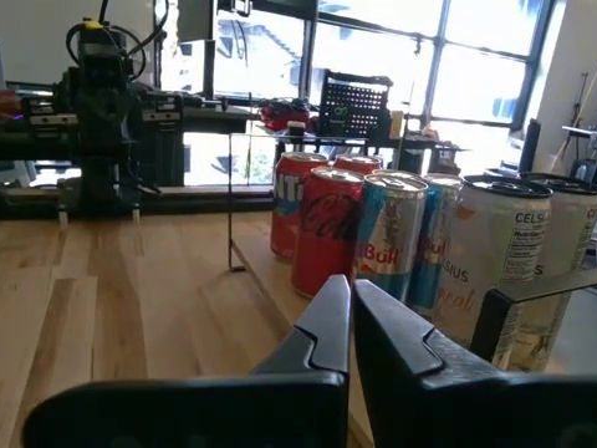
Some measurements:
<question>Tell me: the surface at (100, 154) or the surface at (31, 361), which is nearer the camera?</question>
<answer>The surface at (31, 361) is the nearer one.</answer>
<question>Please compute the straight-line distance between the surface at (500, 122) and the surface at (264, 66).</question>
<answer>305.9 centimeters or so.</answer>
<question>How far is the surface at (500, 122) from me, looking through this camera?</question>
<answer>486.3 centimeters from the camera.</answer>
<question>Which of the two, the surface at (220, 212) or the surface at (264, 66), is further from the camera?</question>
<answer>The surface at (264, 66), it's more distant.</answer>
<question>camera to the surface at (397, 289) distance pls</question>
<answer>Looks like 34.2 centimeters.</answer>
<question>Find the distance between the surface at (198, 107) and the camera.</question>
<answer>Roughly 113.7 centimeters.</answer>
